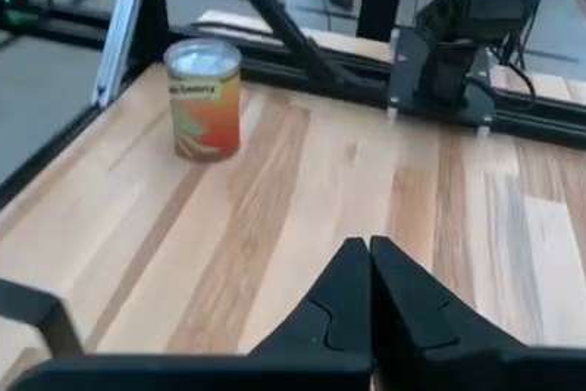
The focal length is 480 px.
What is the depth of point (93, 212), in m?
0.41
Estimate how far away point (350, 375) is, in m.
0.04
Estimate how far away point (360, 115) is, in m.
0.56
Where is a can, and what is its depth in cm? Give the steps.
Location: (201, 59)
Endpoints: (202, 38), (202, 159)
Apparent size = 159 - 38 = 121 px
Physical size ≈ 11.3 cm
Depth = focal length × physical size / apparent size = 480 × 11.3 / 121 = 44.8 cm
